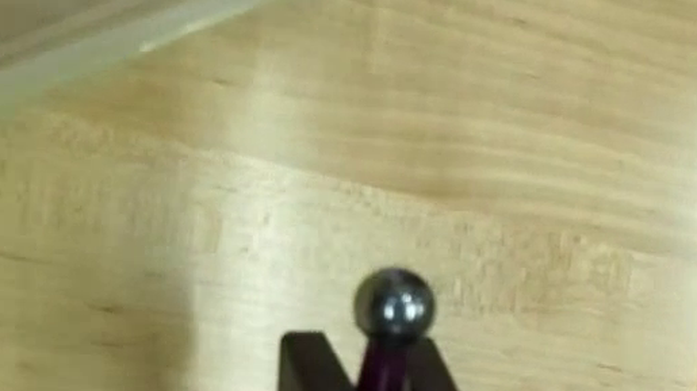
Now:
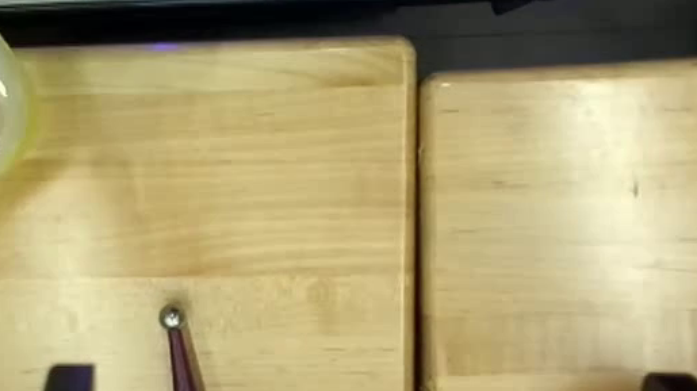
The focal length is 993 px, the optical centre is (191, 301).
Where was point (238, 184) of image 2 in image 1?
[531, 65]
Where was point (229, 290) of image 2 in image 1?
[481, 236]
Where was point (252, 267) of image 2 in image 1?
[523, 206]
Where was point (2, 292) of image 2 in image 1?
[95, 148]
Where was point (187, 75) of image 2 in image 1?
out of view
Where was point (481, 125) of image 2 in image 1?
out of view
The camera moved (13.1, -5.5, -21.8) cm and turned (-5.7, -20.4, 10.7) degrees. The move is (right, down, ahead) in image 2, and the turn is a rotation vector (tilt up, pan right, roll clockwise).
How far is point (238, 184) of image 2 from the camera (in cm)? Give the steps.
In image 1: (531, 65)
Lens distortion: small
Corrected for the turn = (531, 65) rotated by (5.7, 20.4, -10.7) degrees = (945, -221)
Shift in x = 945 - 238 = 707 px
Pixels from centre = 945 - 191 = 754 px
Depth = (focal length · move right - pixels from centre · move ahead) / shift = (993 · 13.1 - 754 · (-21.8)) / 707 = (13008.3 - (-16437.2)) / 707 = 29445.5 / 707 = 41.6 cm
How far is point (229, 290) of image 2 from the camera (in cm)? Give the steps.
In image 1: (481, 236)
Lens distortion: small
Corrected for the turn = (481, 236) rotated by (5.7, 20.4, -10.7) degrees = (904, 10)
Shift in x = 904 - 229 = 675 px
Pixels from centre = 904 - 191 = 713 px
Depth = (focal length · move right - pixels from centre · move ahead) / shift = (993 · 13.1 - 713 · (-21.8)) / 675 = (13008.3 - (-15543.4)) / 675 = 28551.7 / 675 = 42.3 cm
